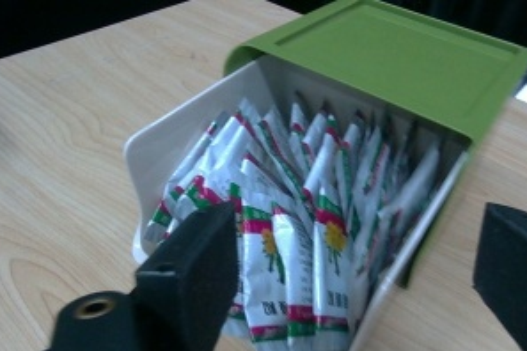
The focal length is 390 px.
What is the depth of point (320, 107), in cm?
25.8
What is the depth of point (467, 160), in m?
0.18
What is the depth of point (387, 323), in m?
0.25
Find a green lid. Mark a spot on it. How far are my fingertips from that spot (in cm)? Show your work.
Where the fingertips would meet: pixel (349, 234), depth ~ 11.2 cm
Green lid: pixel (440, 70), depth ~ 22.2 cm
Forward = object depth - fingertip depth = 22.2 - 11.2 = 11.0 cm
Right of the fingertips ~ 6.2 cm
Down from the fingertips ~ -8.9 cm
Total distance = sqrt(forward**2 + right**2 + down**2) = sqrt(11.0**2 + 6.2**2 + (-8.9)**2) = 15.4 cm
